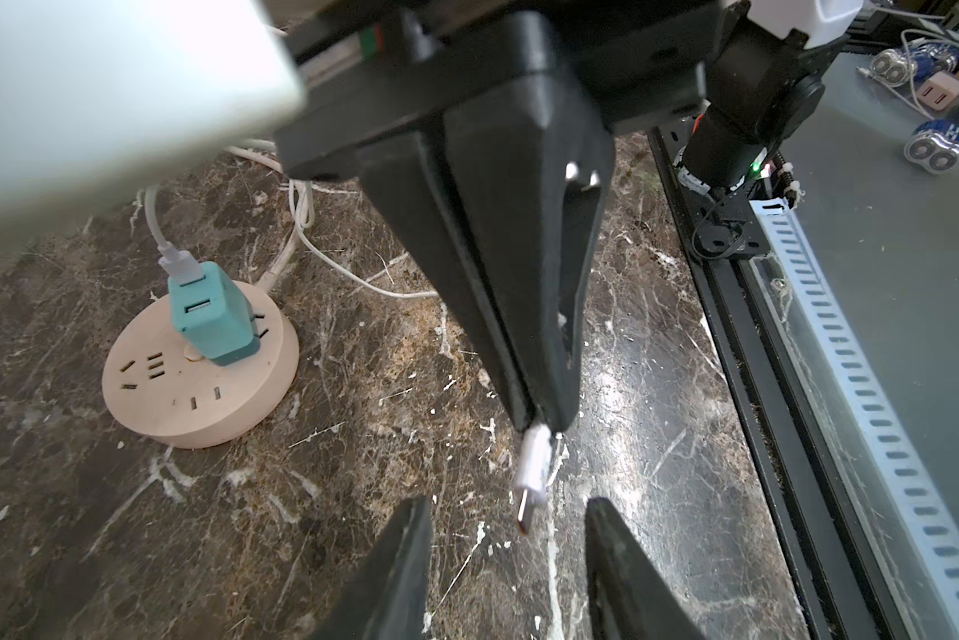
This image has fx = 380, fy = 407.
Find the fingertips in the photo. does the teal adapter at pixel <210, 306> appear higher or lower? Higher.
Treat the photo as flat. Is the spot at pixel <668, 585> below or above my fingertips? Below.
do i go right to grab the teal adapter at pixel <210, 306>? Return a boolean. False
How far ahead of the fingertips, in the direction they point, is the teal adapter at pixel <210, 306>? 12.1 centimeters.
